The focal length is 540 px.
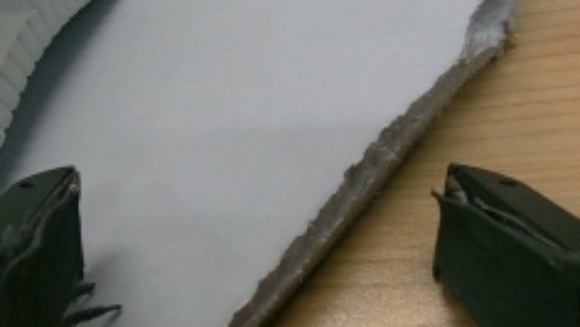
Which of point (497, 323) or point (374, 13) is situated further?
point (374, 13)

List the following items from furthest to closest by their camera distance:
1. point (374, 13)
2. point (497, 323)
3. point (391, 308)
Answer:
point (374, 13) → point (391, 308) → point (497, 323)

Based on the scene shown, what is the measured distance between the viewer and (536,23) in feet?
0.494

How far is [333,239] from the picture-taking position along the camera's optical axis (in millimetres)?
112

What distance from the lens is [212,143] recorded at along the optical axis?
4.76 inches

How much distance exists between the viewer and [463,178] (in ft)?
0.288

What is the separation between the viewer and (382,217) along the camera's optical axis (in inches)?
4.84

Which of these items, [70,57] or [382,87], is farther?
[70,57]

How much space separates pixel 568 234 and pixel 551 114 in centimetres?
6.8

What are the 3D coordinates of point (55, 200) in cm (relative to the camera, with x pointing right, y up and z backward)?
(-3.7, -0.6, -8.0)

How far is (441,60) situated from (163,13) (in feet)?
0.270

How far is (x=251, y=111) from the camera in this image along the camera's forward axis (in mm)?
124

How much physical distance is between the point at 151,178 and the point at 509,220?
2.90 inches

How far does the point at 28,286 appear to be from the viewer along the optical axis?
6.7 cm

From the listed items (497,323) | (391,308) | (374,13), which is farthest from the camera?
(374,13)

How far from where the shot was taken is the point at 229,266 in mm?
100

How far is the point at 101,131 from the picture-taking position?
13.2 cm

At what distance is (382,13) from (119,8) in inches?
3.26

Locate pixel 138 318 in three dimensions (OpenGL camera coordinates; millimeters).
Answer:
(-28, -29, -97)

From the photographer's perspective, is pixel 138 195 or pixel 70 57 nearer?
pixel 138 195

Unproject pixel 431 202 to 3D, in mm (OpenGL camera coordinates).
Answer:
(30, -9, -123)

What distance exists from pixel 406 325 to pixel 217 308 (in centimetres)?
3.8

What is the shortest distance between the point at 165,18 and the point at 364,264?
0.092 metres
